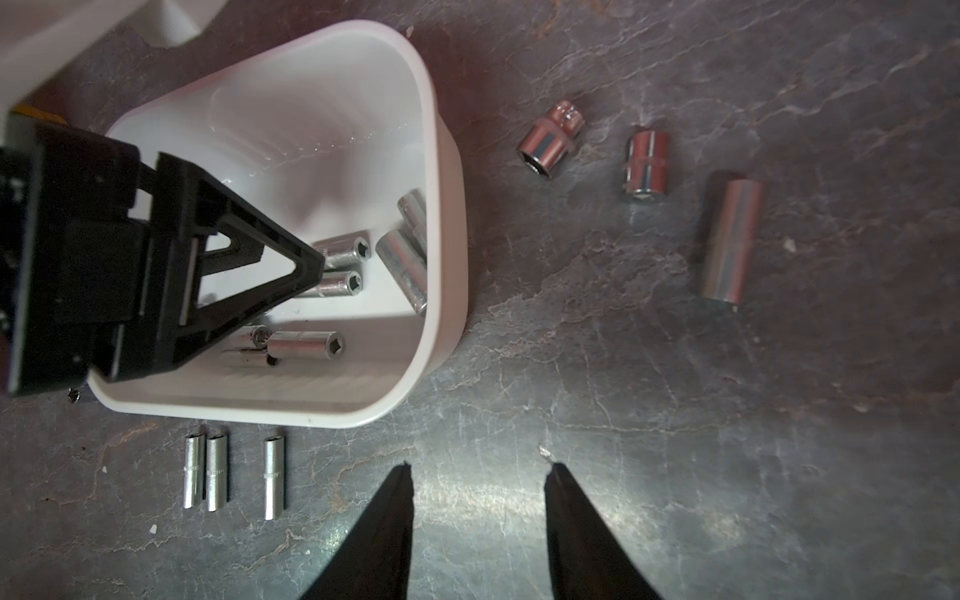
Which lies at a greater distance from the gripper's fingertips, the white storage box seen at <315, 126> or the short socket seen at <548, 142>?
The white storage box.
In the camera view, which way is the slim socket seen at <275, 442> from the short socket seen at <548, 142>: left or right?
Left.
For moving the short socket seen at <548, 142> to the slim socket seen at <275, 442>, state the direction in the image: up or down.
Down.
